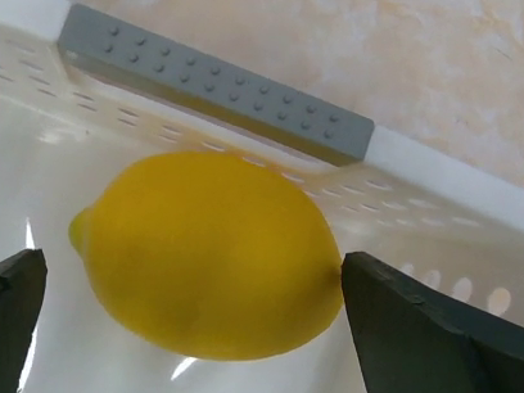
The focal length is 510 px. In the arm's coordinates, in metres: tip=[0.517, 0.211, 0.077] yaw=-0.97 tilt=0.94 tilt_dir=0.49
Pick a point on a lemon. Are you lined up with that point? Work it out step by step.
Lemon: pixel (211, 257)
Going straight down, the gripper lands at: (194, 259)
Error right in the picture ≈ 0.003 m
Error up in the picture ≈ 0.002 m
Picture right, in the arm's axes = (cos(yaw), sin(yaw)) = (cos(-0.97), sin(-0.97)) = (0.565, -0.825)
Picture up, in the arm's axes = (-sin(yaw), cos(yaw)) = (0.825, 0.565)
Move = error right · picture right + error up · picture up = 0.003 · (0.565, -0.825) + 0.002 · (0.825, 0.565) = (0.003, -0.001) m
New position = tip + move = (0.517, 0.211) + (0.003, -0.001) = (0.520, 0.210) m
Length of the move = √(0.003² + (-0.001)²) = 0.003 m
Lined up (within 0.02 m)? 0.003 < 0.02, so yes
